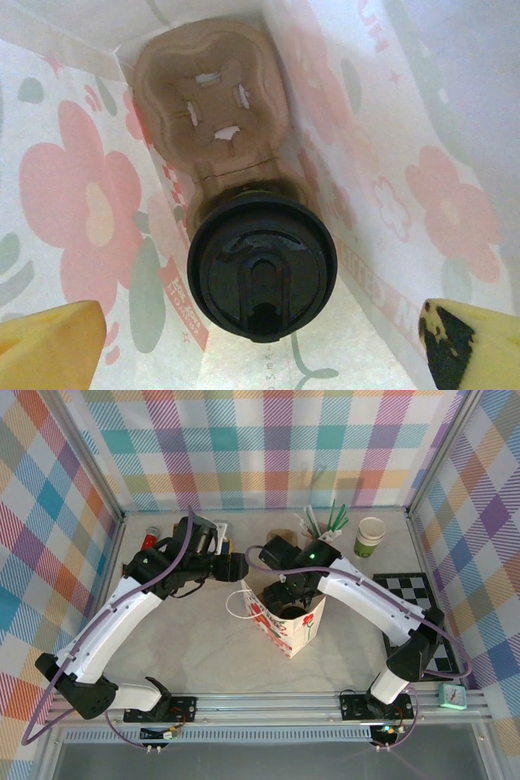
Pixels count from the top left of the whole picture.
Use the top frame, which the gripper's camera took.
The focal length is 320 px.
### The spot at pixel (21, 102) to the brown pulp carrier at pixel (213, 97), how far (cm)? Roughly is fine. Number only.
18

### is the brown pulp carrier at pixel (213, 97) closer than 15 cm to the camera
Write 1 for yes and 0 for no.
0

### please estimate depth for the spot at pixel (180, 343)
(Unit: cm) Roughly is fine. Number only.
19

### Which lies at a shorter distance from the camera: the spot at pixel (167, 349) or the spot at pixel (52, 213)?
spot at pixel (52, 213)

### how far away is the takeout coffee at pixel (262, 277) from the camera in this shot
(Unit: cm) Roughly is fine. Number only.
18

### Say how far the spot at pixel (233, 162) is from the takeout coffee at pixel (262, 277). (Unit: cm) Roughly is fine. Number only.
10

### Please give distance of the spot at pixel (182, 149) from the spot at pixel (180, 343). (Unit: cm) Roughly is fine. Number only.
14

